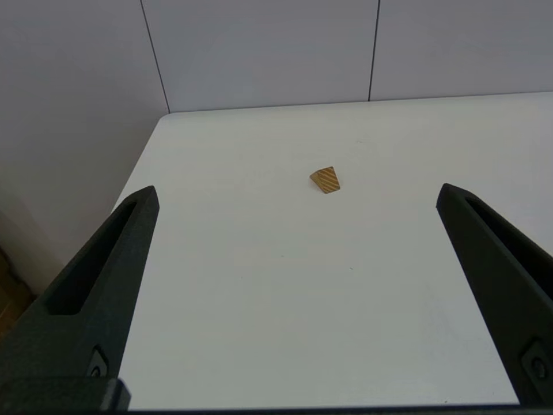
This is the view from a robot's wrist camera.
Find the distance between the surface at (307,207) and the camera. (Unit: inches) It's 19.5 in away.
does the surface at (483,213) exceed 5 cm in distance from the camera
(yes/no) Yes
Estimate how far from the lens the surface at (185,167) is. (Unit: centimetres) About 58.7 cm from the camera.
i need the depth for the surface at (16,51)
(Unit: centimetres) Roughly 68.9 cm from the viewpoint.
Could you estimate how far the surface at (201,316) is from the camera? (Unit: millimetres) Around 374 mm.
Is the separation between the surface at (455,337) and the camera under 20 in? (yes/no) Yes
